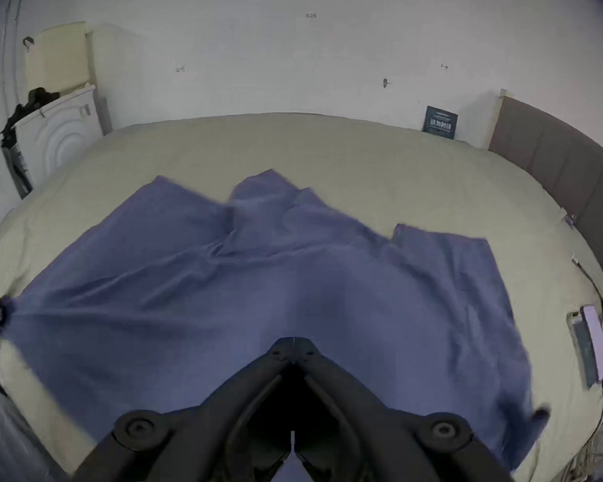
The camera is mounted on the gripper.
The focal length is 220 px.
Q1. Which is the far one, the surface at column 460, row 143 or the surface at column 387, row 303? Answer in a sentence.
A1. The surface at column 460, row 143 is the more distant one.

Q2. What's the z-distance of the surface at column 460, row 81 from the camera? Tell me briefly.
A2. 26.1 in.

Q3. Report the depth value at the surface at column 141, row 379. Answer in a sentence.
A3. The depth is 5.7 in.

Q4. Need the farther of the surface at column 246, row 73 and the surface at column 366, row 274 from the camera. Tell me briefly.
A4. Farther: the surface at column 246, row 73

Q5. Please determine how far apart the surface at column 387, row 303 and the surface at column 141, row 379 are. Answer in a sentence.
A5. That's roughly 10.1 in.

